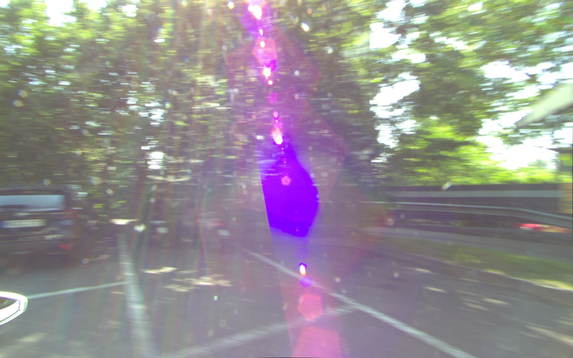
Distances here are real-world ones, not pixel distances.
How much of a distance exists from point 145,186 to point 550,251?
11504 millimetres

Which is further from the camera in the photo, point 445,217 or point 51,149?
point 445,217

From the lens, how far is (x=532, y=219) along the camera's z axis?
862cm

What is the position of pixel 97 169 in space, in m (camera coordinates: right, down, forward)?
(-6.11, -0.47, 9.43)

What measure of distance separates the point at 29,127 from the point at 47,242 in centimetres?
455

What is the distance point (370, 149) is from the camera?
7.04 metres

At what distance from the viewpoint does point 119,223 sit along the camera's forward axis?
9956mm

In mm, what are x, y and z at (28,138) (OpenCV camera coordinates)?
(-8730, -1501, 9902)

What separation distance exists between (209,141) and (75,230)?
11.3ft

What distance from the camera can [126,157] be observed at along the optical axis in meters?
8.69

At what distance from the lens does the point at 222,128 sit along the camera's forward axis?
8.62 m

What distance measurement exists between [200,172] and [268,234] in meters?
2.46

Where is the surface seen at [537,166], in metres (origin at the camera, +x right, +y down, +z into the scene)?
(14.65, -0.98, 17.14)

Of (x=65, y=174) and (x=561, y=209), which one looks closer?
(x=561, y=209)

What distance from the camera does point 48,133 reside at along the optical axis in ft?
28.2

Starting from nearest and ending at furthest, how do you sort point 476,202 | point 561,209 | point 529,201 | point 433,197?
point 561,209 → point 529,201 → point 476,202 → point 433,197

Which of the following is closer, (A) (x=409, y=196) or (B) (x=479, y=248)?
(B) (x=479, y=248)

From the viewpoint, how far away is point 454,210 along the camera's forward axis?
10111 millimetres

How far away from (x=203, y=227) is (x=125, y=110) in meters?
4.01

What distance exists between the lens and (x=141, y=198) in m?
9.26

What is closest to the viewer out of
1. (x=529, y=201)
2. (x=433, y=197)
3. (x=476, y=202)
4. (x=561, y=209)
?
(x=561, y=209)

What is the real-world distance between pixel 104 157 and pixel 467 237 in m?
11.7

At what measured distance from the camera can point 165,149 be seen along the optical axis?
849cm
